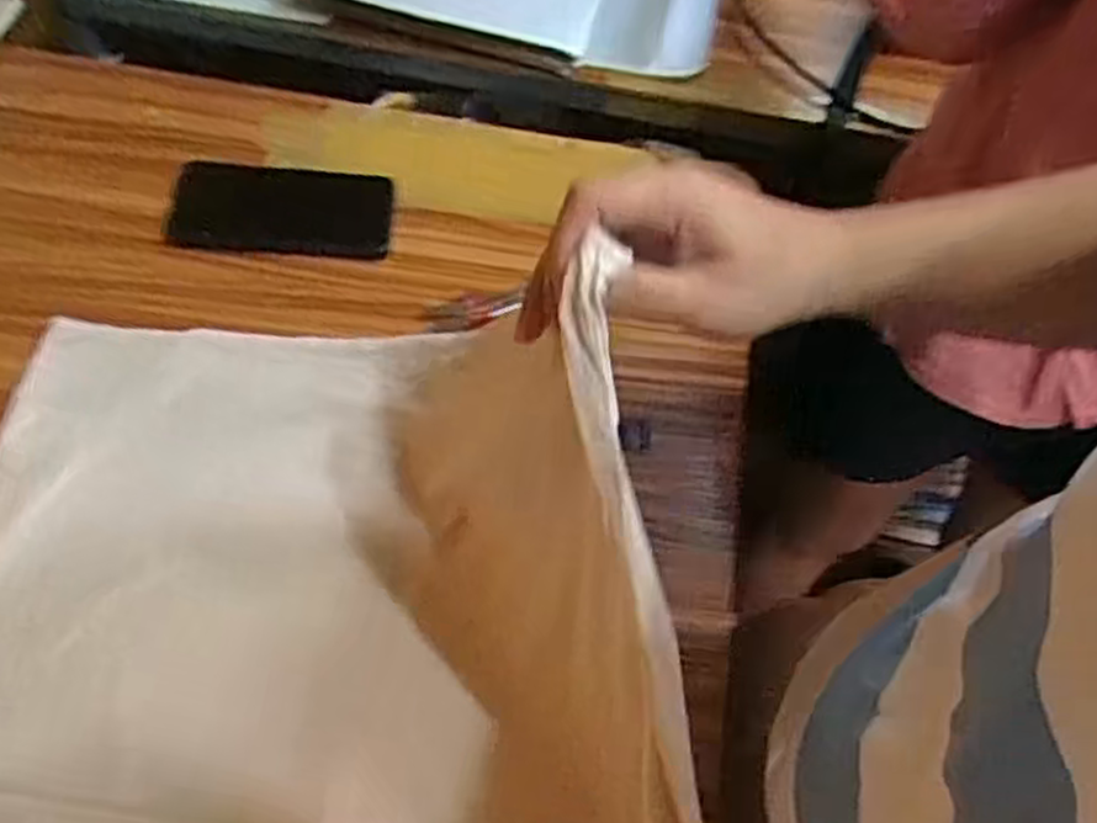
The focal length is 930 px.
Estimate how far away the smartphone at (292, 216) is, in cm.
71.9
